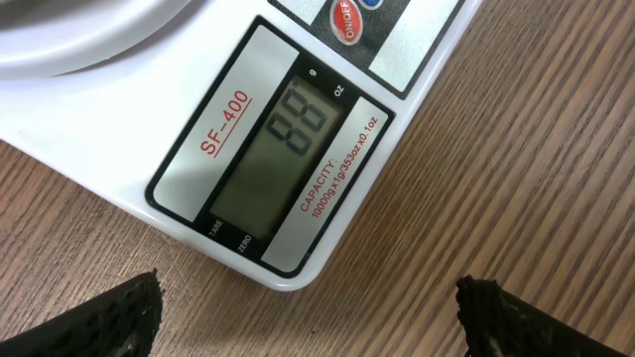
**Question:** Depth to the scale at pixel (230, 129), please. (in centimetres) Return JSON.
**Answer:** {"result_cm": 10.1}

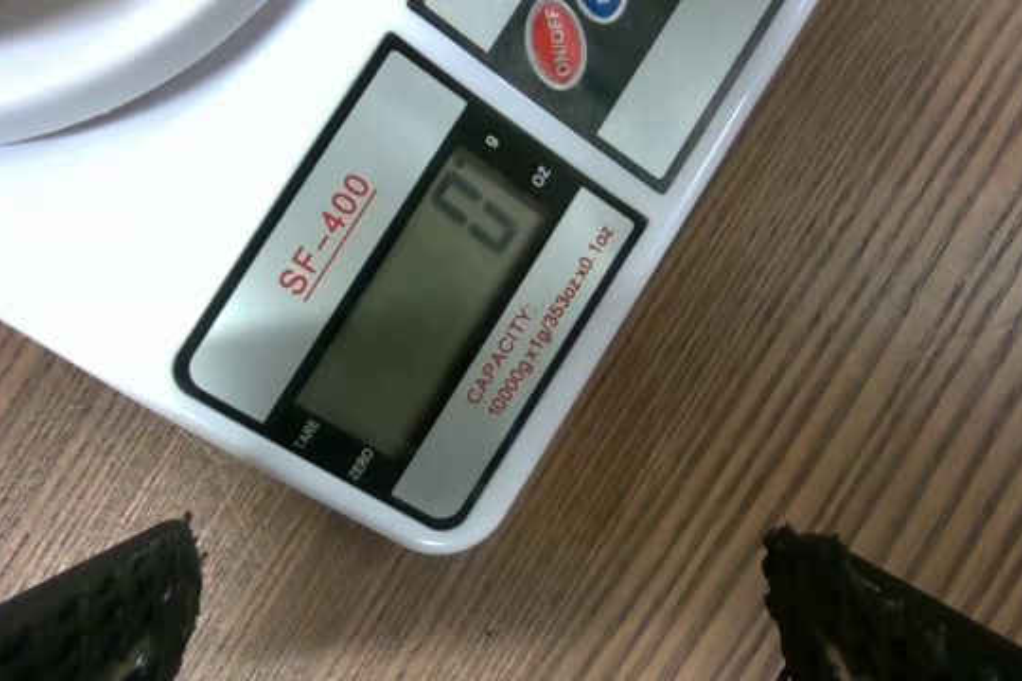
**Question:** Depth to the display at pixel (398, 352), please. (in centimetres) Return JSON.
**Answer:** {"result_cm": 10.6}

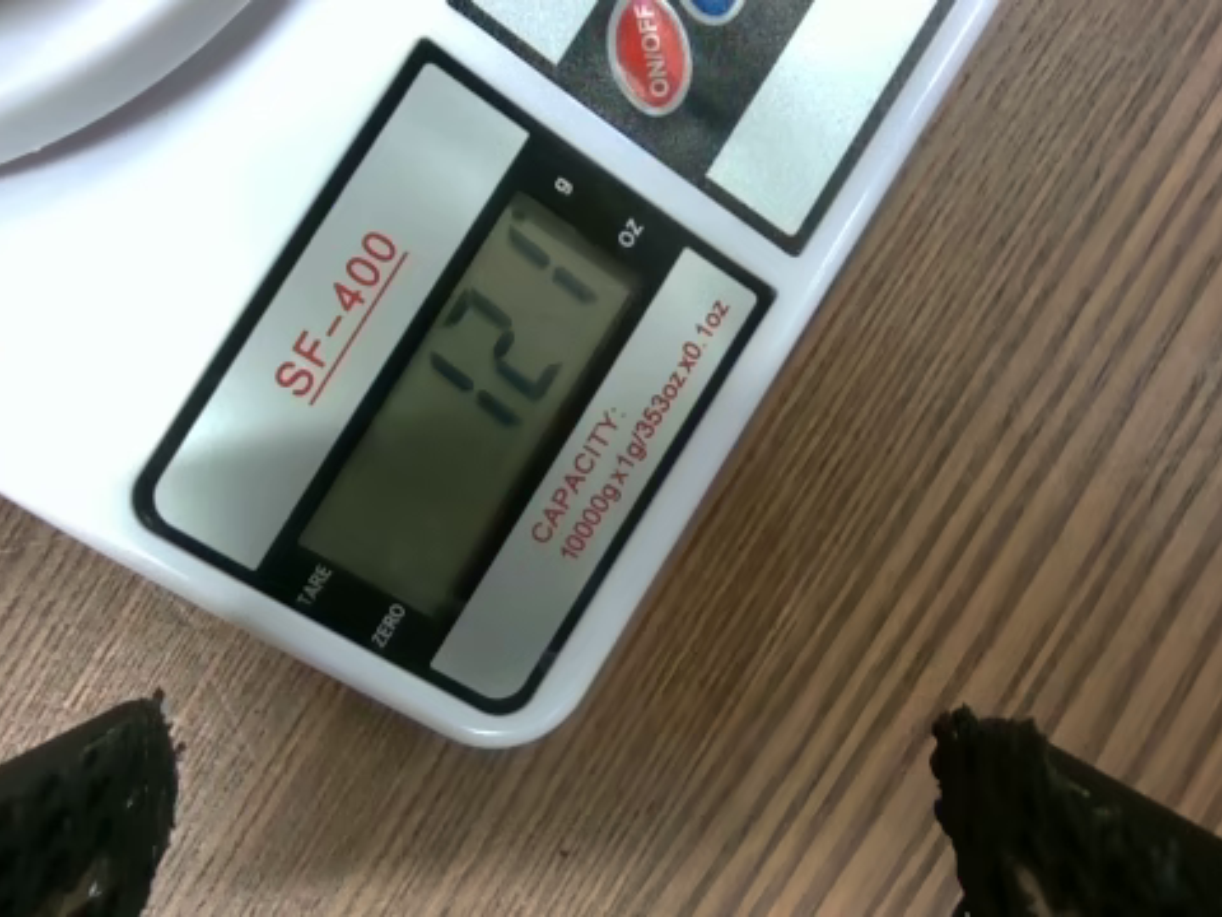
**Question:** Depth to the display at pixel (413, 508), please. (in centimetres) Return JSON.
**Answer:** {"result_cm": 10.4}

